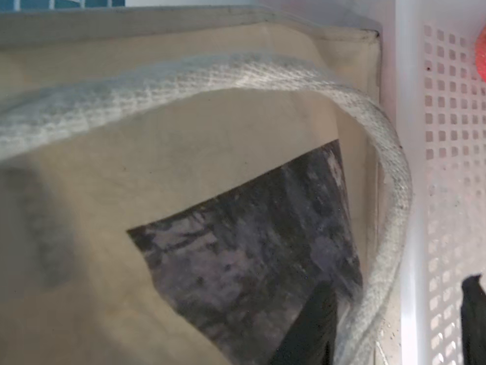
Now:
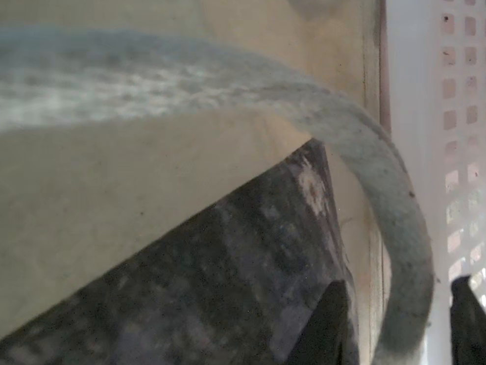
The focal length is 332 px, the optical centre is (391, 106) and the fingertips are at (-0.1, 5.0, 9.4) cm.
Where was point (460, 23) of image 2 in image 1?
[435, 66]
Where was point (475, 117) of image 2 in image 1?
[444, 122]
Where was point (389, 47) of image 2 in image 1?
[395, 80]
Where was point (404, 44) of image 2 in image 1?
[405, 75]
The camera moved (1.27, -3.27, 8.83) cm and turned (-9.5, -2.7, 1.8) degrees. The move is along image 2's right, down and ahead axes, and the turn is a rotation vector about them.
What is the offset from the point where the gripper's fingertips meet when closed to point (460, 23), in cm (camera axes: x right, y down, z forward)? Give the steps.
Match in image 1: (435, 66)
Lens distortion: small
With the camera's turn undone = (435, 66) rotated by (9.5, 2.7, -1.8) degrees = (451, 6)
Shift in y = 6 - 23 = -17 px
Pixels from centre = 6 - 106 = -100 px
Depth = (focal length × move down - pixels from centre × move ahead) / shift = (332 × (-3.27) - (-100) × 8.83) / (-17) = (-1085.64 - (-883)) / (-17) = -202.64 / (-17) = 11.9 cm
Right of the camera ≈ 2.4 cm
Down from the camera ≈ -2.8 cm
Offset = (right, down, depth) - fingertips = (2.4, -2.8, 11.9) - (-0.1, 5.0, 9.4) = (2.5, -7.8, 2.5) cm
Between the fingers? no
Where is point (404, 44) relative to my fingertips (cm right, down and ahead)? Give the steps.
Match in image 1: (405, 75)
Lens distortion: small
With the camera's turn undone = (405, 75) rotated by (9.5, 2.7, -1.8) degrees = (420, 17)
Shift in y = 17 - 44 = -27 px
Pixels from centre = 17 - 106 = -89 px
Depth = (focal length × move down - pixels from centre × move ahead) / shift = (332 × (-3.27) - (-89) × 8.83) / (-27) = (-1085.64 - (-785.87)) / (-27) = -299.77 / (-27) = 11.1 cm
Right of the camera = (x - centre x) × depth / focal length = (404 - 391) × 11.1 / 332 = 0.4 cm
Down from the camera = (y - centre y) × depth / focal length = (44 - 106) × 11.1 / 332 = -2.1 cm
Offset = (right, down, depth) - fingertips = (0.4, -2.1, 11.1) - (-0.1, 5.0, 9.4) = (0.5, -7.1, 1.7) cm
Between the fingers? no
